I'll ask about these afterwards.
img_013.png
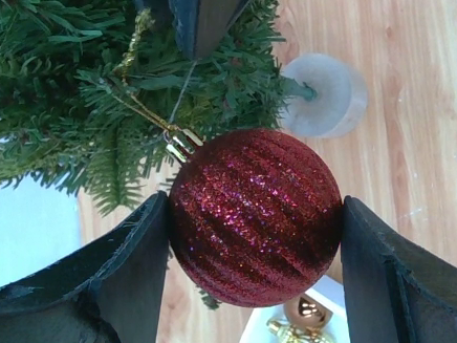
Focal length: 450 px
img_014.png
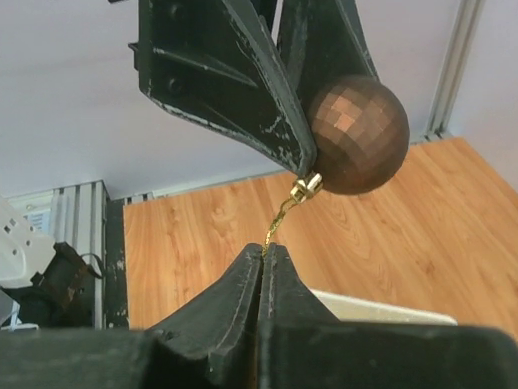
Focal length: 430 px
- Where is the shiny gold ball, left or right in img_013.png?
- Right.
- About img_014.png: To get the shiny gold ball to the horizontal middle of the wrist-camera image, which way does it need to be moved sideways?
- Left.
